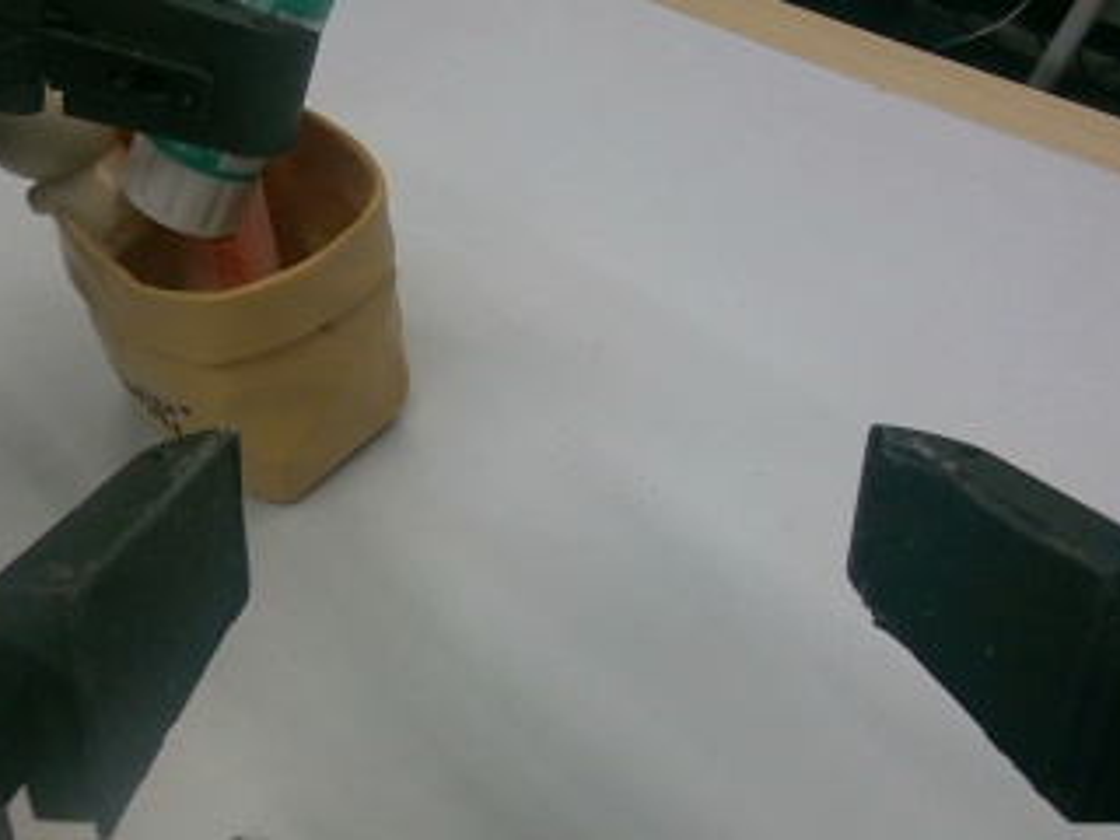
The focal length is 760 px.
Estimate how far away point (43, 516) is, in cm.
20.2
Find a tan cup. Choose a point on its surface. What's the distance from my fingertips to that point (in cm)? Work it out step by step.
Where the fingertips would meet: at (538, 463), depth ≈ 11.2 cm
Tan cup: at (271, 358), depth ≈ 16.1 cm
Ahead = object depth - fingertip depth = 16.1 - 11.2 = 4.9 cm
Right of the fingertips ≈ -5.3 cm
Down from the fingertips ≈ -1.9 cm
Distance = √(ahead² + right² + down²) = √(4.9² + (-5.3)² + (-1.9)²) = 7.5 cm
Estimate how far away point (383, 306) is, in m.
0.180
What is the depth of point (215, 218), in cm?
16.0
